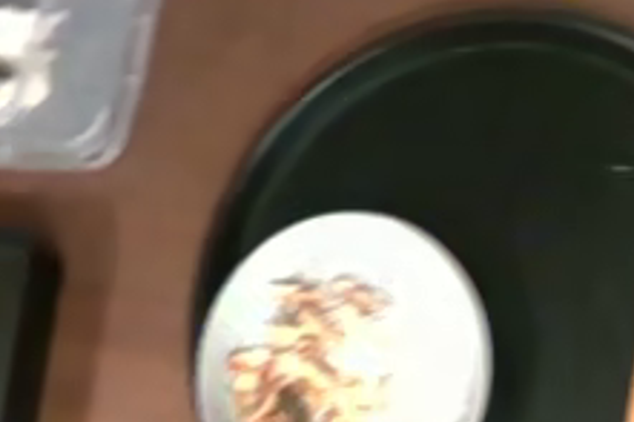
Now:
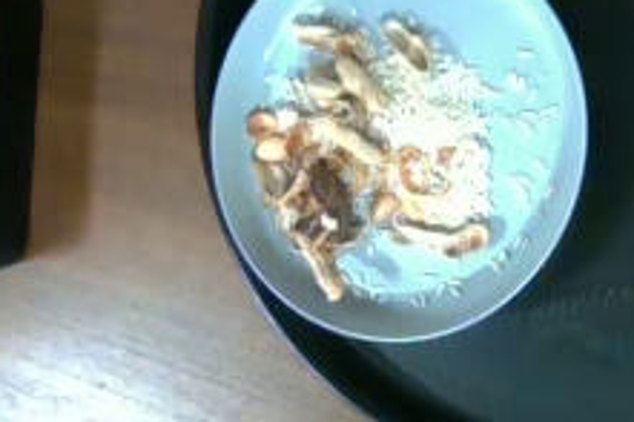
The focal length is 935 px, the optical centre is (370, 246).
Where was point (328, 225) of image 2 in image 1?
out of view
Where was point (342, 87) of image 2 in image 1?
[305, 330]
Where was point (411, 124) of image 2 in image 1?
[358, 357]
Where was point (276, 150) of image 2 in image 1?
[250, 381]
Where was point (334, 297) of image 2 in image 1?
out of view
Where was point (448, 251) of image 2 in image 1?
out of view
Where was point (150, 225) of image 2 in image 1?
out of view
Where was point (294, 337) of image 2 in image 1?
out of view
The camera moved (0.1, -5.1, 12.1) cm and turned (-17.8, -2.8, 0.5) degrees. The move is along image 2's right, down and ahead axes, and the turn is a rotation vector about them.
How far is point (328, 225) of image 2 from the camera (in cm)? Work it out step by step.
In image 1: out of view, so can't triangulate
Estimated depth ≈ 43.5 cm
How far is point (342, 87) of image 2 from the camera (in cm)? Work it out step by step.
In image 1: (305, 330)
Lens distortion: small
Corrected for the turn = (305, 330) rotated by (17.8, 2.8, -0.5) degrees = (350, 36)
Disparity in y = 36 - 87 = -51 px
Pixels from centre = 36 - 246 = -210 px
Depth = (focal length * move down - pixels from centre * move ahead) / disparity = (935 * (-5.1) - (-210) * 12.1) / (-51) = (-4768.5 - (-2541)) / (-51) = -2227.5 / (-51) = 43.7 cm
